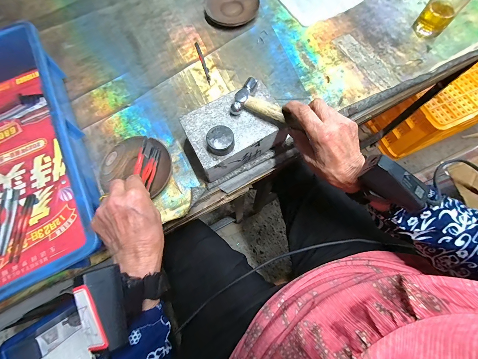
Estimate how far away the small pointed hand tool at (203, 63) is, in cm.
44.1
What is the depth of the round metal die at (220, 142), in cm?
31.2
